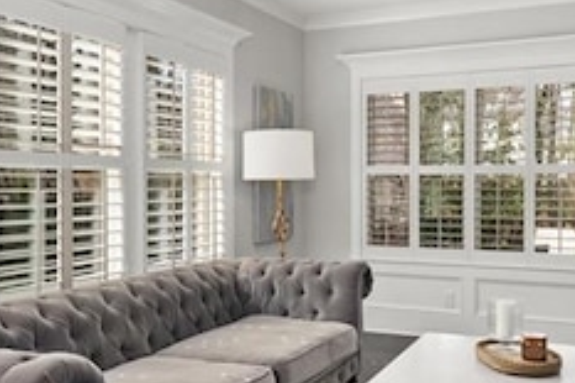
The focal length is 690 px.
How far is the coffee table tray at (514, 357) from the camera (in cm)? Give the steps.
Edges: (476, 354), (561, 363)
True size: about 35.7 cm
Apparent size = sqrt((561 - 476)^2 + (363 - 354)^2) = 85 px
Depth = focal length * true size / apparent size = 690 * 35.7 / 85 = 289.8 cm
